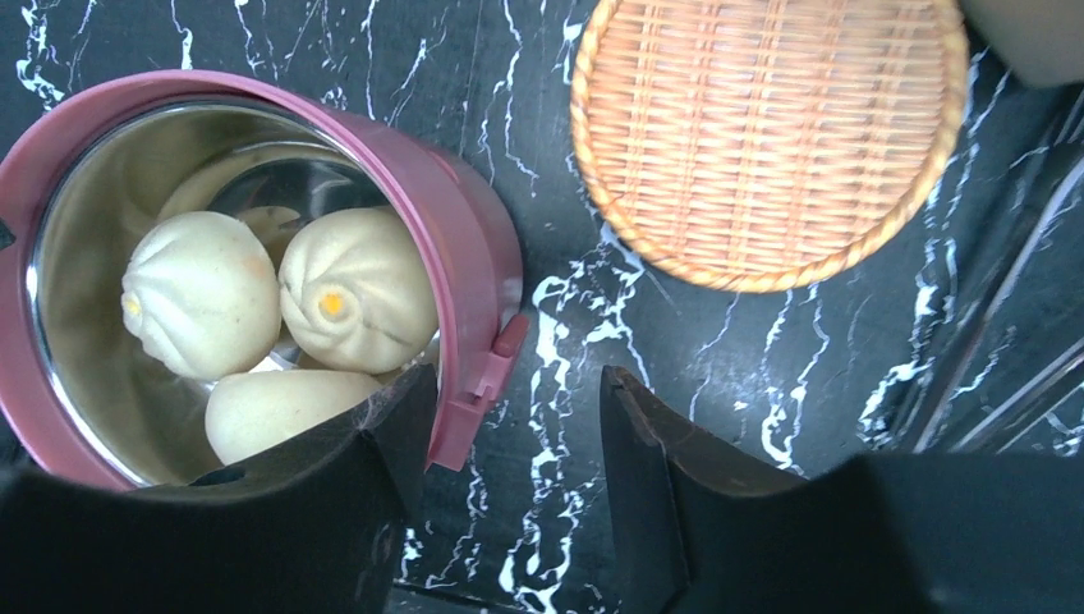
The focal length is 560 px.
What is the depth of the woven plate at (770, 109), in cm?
25.6
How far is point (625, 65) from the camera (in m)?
0.266
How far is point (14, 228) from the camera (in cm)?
16.1
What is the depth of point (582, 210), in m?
0.299
